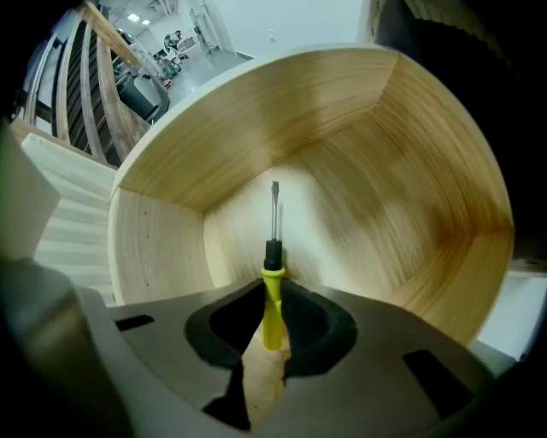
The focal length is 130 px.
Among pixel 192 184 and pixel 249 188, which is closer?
pixel 192 184

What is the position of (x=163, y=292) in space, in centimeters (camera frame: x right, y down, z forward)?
(-8.3, 5.7, 7.1)

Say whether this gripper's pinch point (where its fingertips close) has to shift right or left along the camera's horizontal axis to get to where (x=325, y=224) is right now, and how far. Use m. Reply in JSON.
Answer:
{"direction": "right", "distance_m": 0.057}

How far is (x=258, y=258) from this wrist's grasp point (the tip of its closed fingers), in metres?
0.02

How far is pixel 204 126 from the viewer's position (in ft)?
0.20

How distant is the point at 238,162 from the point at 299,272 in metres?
0.12

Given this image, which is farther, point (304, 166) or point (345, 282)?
point (304, 166)

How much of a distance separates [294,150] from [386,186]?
0.11m

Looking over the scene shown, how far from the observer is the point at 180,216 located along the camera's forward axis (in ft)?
0.36

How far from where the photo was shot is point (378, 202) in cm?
11.3

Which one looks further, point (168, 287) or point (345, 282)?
point (345, 282)

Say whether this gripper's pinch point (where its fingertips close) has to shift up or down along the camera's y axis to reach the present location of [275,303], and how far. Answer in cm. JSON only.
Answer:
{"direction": "down", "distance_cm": 2.3}

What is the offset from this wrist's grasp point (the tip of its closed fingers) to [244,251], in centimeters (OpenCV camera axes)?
(-2.3, -1.8, 2.3)

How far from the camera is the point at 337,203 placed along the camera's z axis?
0.12 metres

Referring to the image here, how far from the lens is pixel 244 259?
128 millimetres

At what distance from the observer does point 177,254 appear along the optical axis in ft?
0.32

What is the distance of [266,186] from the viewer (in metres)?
0.14

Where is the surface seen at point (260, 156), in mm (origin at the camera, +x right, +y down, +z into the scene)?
(-13, -57, 114)

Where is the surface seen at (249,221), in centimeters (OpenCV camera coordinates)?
(-2.5, 0.4, 13.3)

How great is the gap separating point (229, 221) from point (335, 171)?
0.415 feet

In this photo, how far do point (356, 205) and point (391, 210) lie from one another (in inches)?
1.70

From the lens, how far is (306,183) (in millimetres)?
129

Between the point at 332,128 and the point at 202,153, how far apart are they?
0.14 m

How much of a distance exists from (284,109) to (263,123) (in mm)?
19

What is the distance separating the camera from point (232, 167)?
10.6 centimetres
